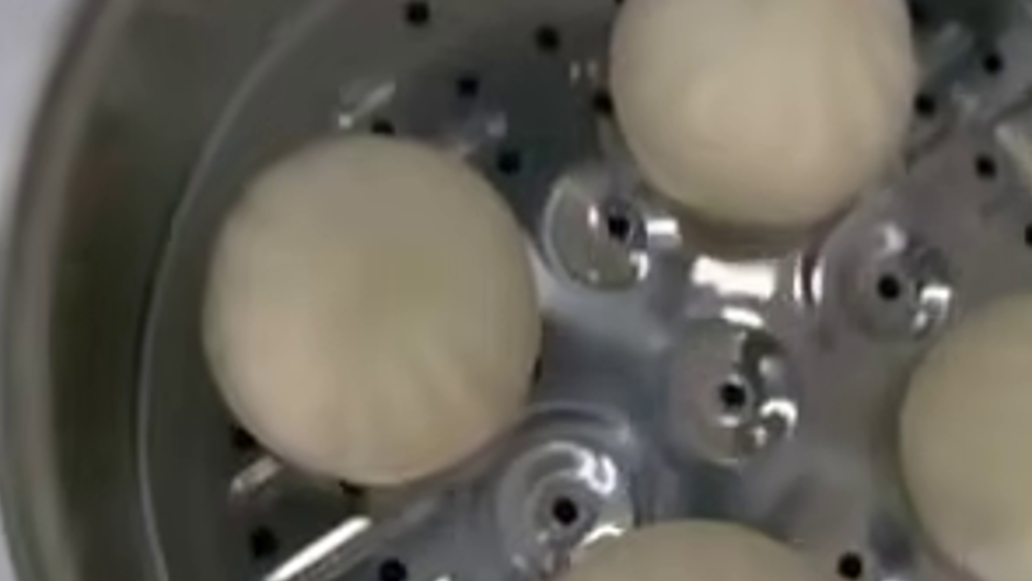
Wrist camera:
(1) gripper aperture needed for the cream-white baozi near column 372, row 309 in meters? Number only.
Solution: 0.068
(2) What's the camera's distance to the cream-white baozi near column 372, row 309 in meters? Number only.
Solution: 0.230
